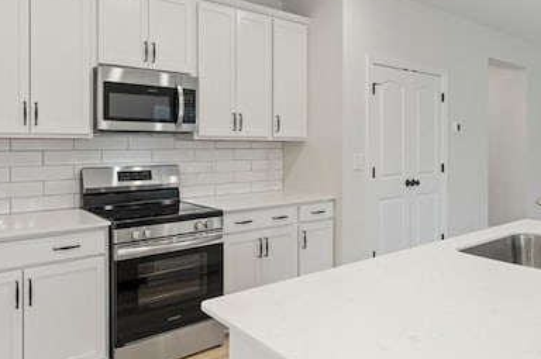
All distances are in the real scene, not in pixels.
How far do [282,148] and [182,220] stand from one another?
5.57 feet

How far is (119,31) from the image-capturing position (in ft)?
8.15

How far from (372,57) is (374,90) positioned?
294 mm

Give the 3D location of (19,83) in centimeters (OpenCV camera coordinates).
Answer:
(-143, -54, 212)

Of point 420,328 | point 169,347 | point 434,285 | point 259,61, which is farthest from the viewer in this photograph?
point 259,61

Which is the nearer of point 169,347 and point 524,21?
point 169,347

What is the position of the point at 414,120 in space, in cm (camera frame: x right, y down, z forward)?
(134, -58, 416)

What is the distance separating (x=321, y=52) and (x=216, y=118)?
1.19 meters

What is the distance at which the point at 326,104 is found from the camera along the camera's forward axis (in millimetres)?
3618

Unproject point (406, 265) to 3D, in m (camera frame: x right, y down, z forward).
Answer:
(0.49, 0.31, 1.68)

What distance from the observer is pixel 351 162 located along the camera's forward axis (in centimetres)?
360

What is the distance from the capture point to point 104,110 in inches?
95.2

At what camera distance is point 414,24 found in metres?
4.11

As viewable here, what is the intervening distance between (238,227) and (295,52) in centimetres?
165

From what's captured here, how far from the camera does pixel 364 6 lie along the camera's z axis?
3592 millimetres

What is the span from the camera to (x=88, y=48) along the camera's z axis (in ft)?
7.77

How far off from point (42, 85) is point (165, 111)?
31.7 inches

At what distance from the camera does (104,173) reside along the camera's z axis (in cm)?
271

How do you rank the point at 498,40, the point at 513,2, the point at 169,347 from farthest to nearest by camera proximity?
the point at 498,40, the point at 513,2, the point at 169,347

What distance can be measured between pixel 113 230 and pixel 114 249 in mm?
112

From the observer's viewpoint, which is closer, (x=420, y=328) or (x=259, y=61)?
(x=420, y=328)

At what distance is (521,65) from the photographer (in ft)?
19.2

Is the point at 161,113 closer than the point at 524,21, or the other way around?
the point at 161,113
